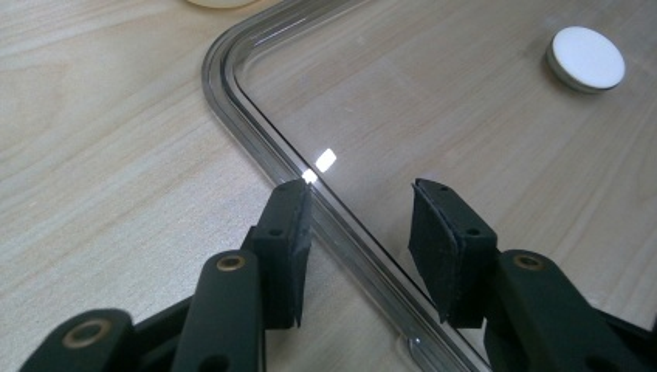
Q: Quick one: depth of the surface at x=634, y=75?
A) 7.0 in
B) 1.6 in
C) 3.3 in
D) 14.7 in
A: A
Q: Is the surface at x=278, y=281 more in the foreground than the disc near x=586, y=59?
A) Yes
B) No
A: A
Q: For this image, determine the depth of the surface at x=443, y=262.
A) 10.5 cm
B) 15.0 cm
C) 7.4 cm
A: C
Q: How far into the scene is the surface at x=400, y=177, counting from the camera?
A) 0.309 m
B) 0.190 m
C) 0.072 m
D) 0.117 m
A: D
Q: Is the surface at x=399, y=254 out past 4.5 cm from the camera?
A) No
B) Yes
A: B
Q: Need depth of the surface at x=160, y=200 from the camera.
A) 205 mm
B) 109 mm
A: B
